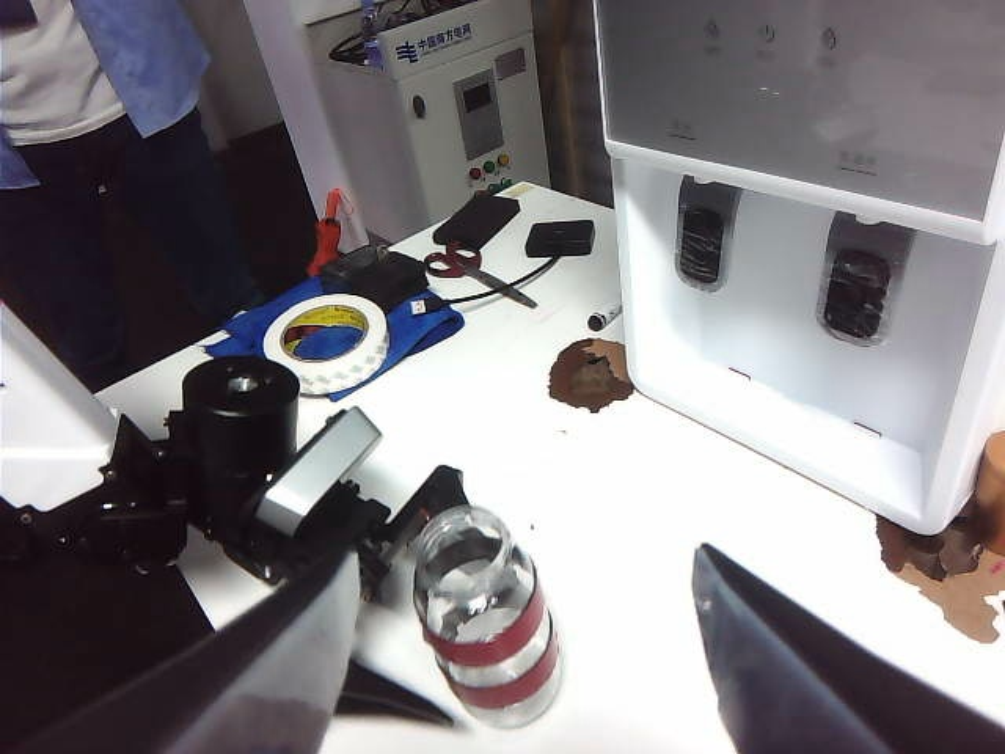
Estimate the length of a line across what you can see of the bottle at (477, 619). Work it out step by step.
Real size ~ 6.3 cm
Opposite edges: (426, 637), (542, 598)
Size in pixels = sqrt((542 - 426)**2 + (637 - 598)**2) = 122 px
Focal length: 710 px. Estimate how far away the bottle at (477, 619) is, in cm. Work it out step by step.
Distance from the camera = focal length * real size / size in pixels = 710 * 6.3 / 122 = 36.7 cm
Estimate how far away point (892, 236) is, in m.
0.369
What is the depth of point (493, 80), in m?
1.960
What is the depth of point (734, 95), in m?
0.372
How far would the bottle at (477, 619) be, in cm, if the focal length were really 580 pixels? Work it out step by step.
Distance from the camera = focal length * real size / size in pixels = 580 * 6.3 / 122 = 30.0 cm
